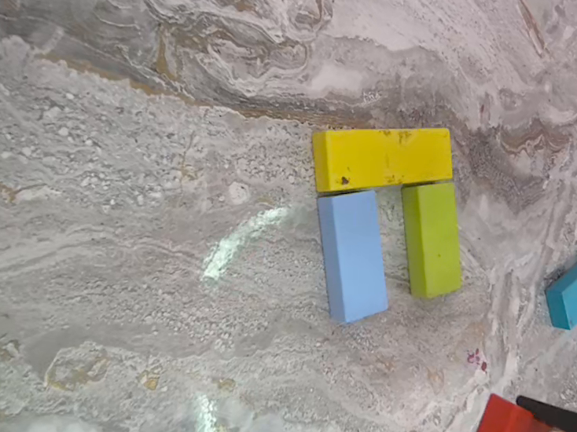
What is the real-world size of the light blue block at <350, 212> at its longest?

2.4 inches

So how far away from us is the light blue block at <350, 212> in this picture?

10.6 inches

Any idea how wide the light blue block at <350, 212> is?

1.2 inches

